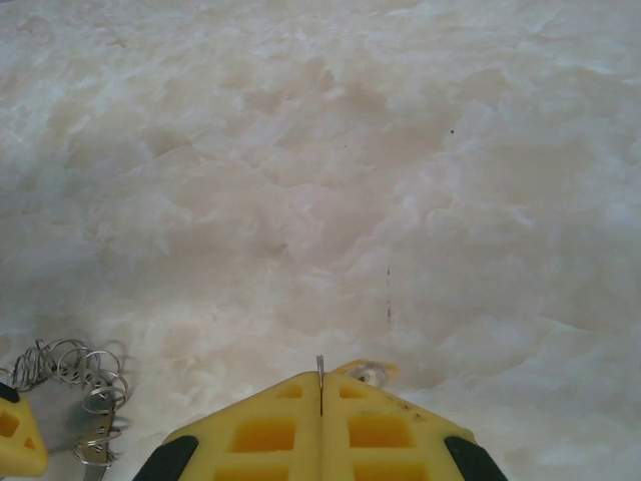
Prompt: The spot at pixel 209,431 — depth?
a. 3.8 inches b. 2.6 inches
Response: b

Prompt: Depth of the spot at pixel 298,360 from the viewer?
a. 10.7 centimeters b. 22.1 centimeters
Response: b

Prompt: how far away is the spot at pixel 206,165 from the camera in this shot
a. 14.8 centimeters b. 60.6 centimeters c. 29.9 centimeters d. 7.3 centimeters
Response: c

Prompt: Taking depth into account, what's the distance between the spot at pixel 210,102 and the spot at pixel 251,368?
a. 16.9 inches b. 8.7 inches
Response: b

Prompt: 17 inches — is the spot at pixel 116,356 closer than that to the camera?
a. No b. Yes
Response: b

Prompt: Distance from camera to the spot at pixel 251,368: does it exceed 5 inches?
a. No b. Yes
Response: b

